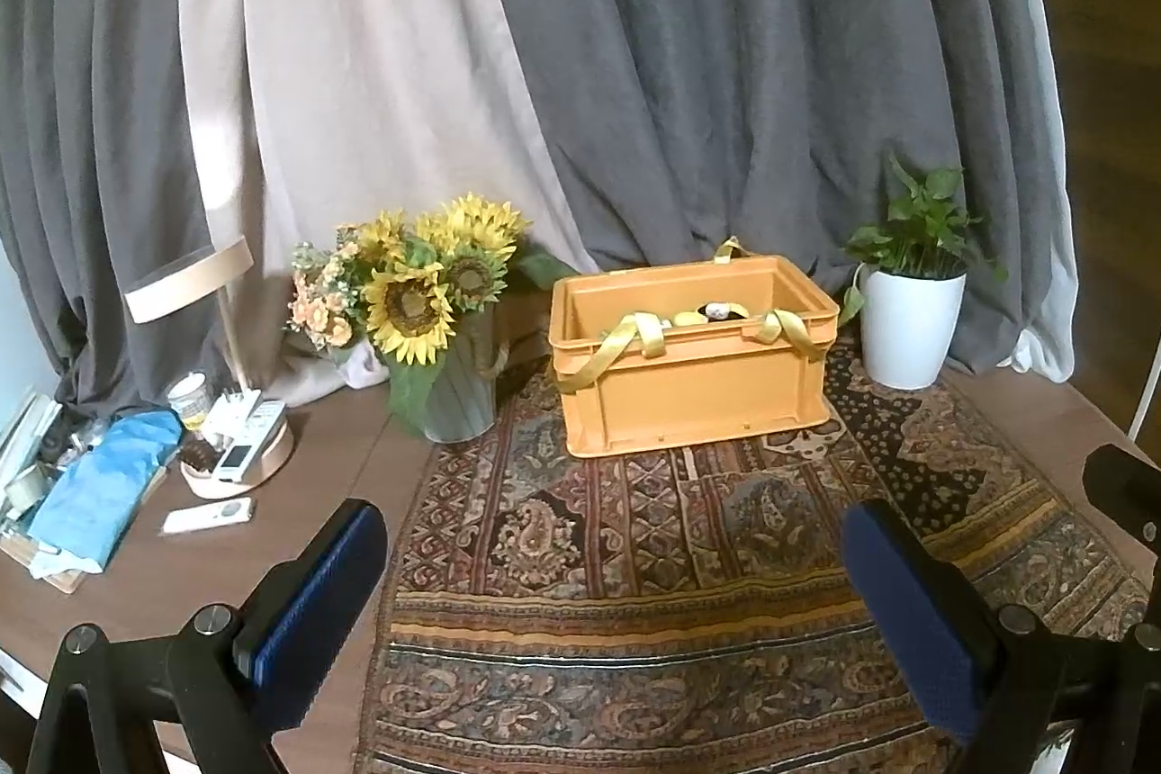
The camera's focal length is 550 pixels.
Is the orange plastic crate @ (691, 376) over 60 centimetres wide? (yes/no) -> No.
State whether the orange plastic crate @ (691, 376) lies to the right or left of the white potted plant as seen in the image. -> Left.
